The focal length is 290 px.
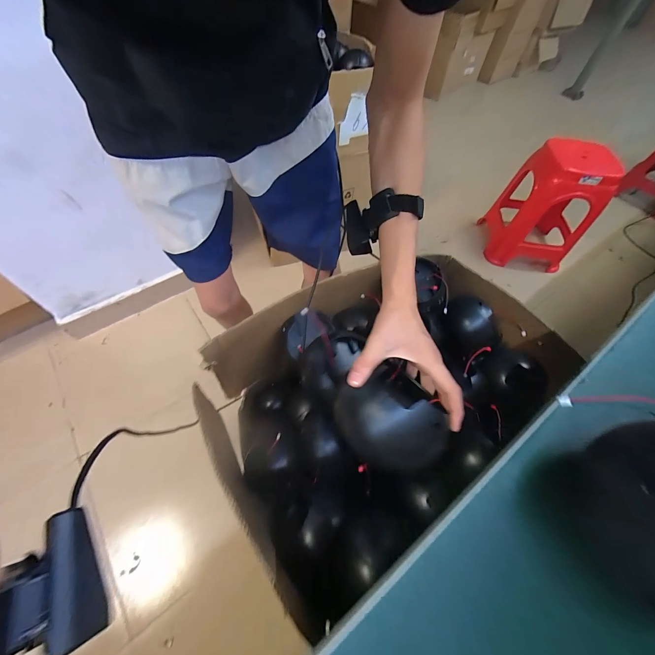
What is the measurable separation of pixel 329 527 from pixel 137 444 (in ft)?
2.522

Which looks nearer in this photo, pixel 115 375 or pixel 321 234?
pixel 321 234

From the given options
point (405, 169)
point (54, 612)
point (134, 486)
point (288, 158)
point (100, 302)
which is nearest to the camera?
point (54, 612)

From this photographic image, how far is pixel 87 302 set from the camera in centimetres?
101.6

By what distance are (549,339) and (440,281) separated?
0.763ft

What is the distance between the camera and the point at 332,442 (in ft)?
1.542

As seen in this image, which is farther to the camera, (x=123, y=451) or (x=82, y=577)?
(x=123, y=451)

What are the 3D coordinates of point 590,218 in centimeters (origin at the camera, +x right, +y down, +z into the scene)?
(109.3, -45.3, 120.0)

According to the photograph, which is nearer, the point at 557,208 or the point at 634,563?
the point at 634,563

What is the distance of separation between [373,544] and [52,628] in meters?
0.339

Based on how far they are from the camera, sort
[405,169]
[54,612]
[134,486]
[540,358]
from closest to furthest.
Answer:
1. [54,612]
2. [405,169]
3. [540,358]
4. [134,486]

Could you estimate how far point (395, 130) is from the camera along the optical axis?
0.331 meters

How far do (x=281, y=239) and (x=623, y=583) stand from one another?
63.4 centimetres

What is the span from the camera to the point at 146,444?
3.027 ft

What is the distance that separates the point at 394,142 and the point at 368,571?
0.528 m

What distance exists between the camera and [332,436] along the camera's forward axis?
460 millimetres

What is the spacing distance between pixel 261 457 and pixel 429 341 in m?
0.420

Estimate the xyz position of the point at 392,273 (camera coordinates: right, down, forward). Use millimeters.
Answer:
(79, -66, 350)

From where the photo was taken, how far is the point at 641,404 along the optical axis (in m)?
0.203

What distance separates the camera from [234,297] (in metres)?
0.664

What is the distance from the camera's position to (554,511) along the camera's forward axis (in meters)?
0.278

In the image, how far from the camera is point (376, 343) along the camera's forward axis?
31.6 cm

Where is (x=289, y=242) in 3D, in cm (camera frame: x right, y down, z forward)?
(-8.0, -18.0, 60.9)
